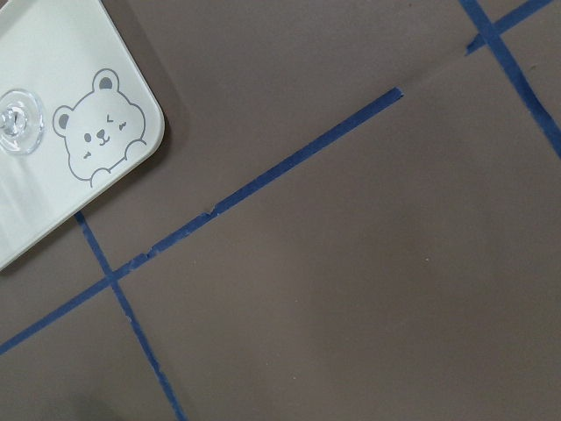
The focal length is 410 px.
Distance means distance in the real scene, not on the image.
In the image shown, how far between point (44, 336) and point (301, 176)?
338 millimetres

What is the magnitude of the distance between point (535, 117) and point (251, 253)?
0.804 ft

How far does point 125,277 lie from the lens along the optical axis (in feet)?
1.328

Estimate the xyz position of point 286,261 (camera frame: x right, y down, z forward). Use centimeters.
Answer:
(0.4, 4.6, 35.3)

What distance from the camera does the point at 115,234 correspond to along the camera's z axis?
1.330 feet

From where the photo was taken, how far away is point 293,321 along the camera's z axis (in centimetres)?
35.4

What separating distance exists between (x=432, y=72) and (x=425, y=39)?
0.085 feet

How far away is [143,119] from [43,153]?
12.9 centimetres

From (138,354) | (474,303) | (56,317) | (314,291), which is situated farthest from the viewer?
(56,317)

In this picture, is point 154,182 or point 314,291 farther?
point 154,182

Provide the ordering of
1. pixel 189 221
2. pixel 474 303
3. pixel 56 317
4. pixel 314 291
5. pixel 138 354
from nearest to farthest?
pixel 474 303 < pixel 314 291 < pixel 189 221 < pixel 138 354 < pixel 56 317

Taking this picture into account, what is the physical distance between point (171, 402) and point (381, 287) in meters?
0.237

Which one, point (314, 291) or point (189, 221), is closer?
point (314, 291)

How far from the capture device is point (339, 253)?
1.109 feet

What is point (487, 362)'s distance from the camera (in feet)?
1.011

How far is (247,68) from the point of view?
0.353 m

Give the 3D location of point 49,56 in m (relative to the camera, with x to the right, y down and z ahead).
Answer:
(-0.239, -0.157, 0.416)

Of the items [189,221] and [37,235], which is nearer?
[189,221]

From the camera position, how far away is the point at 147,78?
1.258 ft

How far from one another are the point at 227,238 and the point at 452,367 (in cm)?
21.4

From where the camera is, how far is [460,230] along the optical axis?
0.309 metres

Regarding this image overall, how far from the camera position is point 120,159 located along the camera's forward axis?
1.296 ft

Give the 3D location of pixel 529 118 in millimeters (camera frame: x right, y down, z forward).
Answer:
(178, -65, 290)
